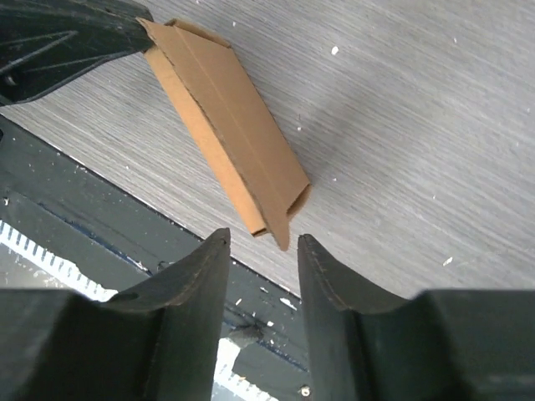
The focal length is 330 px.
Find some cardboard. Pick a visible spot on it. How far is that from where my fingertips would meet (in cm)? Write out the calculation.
Where the fingertips would meet: at (262, 239), depth ≈ 14.9 cm
Cardboard: at (196, 66), depth ≈ 18.5 cm
Forward = object depth - fingertip depth = 18.5 - 14.9 = 3.6 cm
Right of the fingertips ≈ -3.9 cm
Down from the fingertips ≈ -9.4 cm
Distance = sqrt(forward^2 + right^2 + down^2) = sqrt(3.6^2 + (-3.9)^2 + (-9.4)^2) = 10.8 cm
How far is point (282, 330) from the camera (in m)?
0.302
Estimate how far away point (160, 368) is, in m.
0.062
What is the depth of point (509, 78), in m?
0.222
